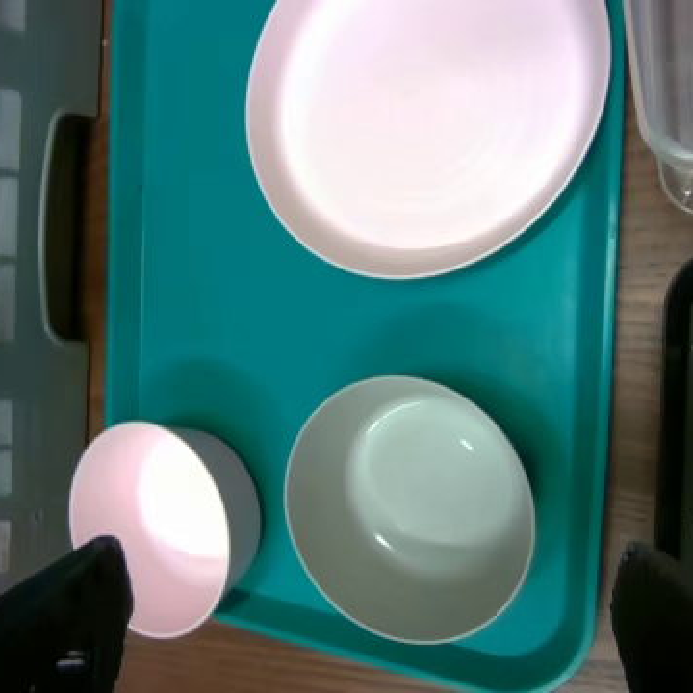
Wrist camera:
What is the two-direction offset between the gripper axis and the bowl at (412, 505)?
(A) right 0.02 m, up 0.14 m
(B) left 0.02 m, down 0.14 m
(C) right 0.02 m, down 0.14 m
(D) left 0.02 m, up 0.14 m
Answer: (C)
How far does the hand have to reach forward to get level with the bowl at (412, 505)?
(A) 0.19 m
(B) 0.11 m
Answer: (A)
